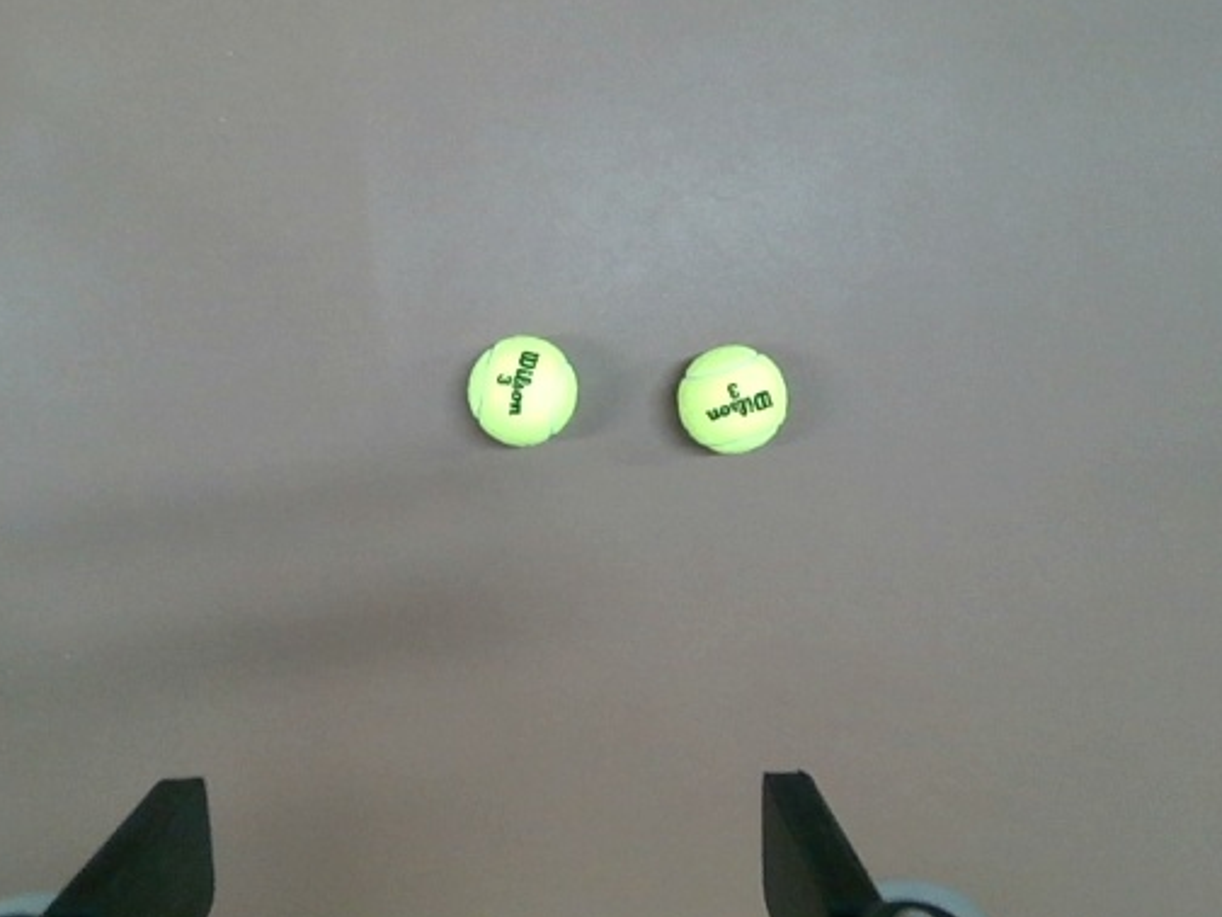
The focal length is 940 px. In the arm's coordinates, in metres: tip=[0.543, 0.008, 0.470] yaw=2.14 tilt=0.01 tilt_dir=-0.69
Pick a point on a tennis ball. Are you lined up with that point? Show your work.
Tennis ball: pixel (524, 379)
Going straight down, the gripper lands at: (531, 455)
Error right in the picture ≈ -0.002 m
Error up in the picture ≈ 0.054 m
Picture right, in the arm's axes = (cos(yaw), sin(yaw)) = (cos(2.14), sin(2.14)) = (-0.539, 0.842)
Picture up, in the arm's axes = (-sin(yaw), cos(yaw)) = (-0.842, -0.539)
Move = error right × picture right + error up × picture up = -0.002 × (-0.539, 0.842) + 0.054 × (-0.842, -0.539) = (-0.044, -0.031) m
Goal = tip + move = (0.543, 0.008) + (-0.044, -0.031) = (0.499, -0.023) m
Distance to move = √((-0.044)² + (-0.031)²) = 0.054 m
Lined up (within 0.02 m)? 0.054 ≥ 0.02, so no
